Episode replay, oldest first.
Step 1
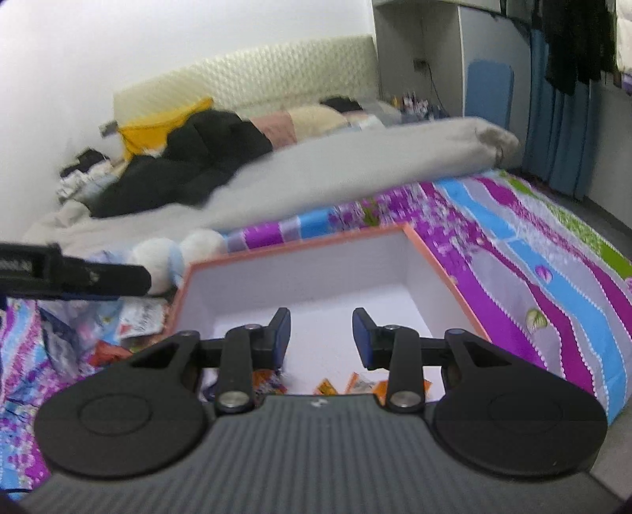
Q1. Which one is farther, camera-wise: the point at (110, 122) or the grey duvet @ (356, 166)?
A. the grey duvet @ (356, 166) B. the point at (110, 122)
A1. B

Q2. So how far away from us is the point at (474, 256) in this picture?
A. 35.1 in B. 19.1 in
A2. B

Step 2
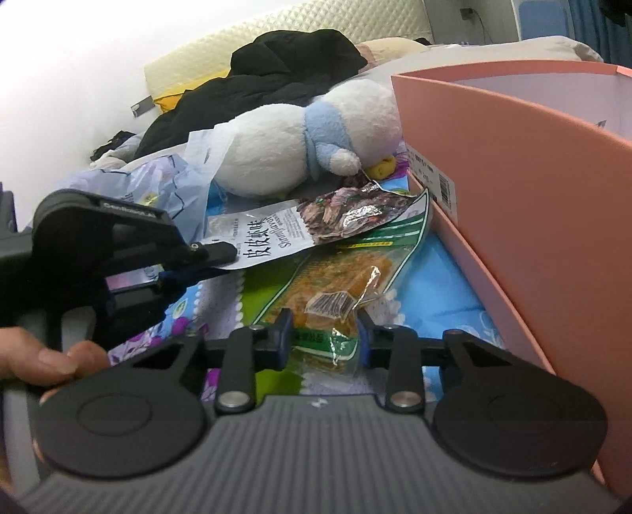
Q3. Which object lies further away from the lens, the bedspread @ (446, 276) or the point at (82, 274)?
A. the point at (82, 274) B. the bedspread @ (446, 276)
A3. B

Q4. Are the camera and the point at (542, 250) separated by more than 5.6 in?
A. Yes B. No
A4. B

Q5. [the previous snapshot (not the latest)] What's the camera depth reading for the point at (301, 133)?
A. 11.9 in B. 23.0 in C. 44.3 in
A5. C

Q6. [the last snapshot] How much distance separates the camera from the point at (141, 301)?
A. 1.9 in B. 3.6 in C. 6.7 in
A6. C

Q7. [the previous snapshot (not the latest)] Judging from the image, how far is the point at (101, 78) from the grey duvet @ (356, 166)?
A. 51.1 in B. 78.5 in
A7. B

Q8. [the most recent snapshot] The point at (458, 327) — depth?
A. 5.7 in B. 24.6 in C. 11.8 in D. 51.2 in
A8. A

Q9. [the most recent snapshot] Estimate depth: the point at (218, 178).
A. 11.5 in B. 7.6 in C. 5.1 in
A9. A

